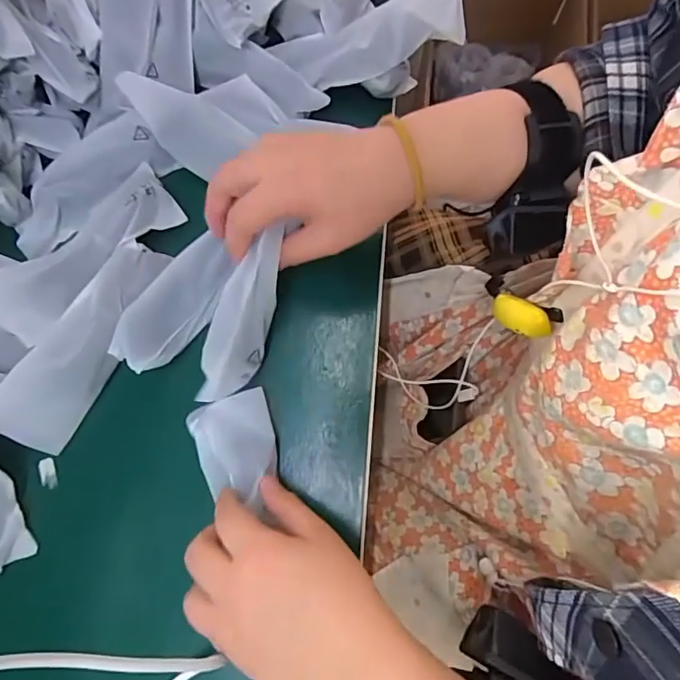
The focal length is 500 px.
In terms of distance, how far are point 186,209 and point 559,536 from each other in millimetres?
335

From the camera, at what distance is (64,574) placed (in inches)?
12.89

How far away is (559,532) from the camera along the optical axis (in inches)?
12.21

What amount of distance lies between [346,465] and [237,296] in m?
0.134

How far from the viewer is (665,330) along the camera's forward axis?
0.201 meters

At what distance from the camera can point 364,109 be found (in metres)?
0.397

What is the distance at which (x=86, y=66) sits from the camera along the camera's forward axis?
1.189ft

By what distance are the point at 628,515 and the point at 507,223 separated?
0.581ft

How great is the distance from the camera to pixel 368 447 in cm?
34.4

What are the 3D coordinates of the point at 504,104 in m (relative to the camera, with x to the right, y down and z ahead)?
(0.097, -0.138, 0.294)

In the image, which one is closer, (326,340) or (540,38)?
(326,340)

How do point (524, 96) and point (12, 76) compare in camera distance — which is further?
point (12, 76)

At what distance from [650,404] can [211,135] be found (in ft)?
1.065

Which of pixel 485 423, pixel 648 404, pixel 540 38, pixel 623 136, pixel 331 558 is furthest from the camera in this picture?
pixel 540 38

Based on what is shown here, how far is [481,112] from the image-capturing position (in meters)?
0.295

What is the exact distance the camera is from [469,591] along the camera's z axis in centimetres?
36.5

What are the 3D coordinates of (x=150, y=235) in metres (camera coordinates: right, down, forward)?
(-0.135, -0.074, 0.357)

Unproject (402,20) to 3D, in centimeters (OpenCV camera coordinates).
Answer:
(4.3, -22.2, 34.8)

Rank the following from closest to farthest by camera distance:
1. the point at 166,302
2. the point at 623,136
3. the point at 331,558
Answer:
the point at 331,558 < the point at 623,136 < the point at 166,302

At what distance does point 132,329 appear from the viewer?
0.326 metres

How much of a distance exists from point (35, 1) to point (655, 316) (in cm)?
42.8

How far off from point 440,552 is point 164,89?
407mm

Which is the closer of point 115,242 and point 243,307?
point 243,307
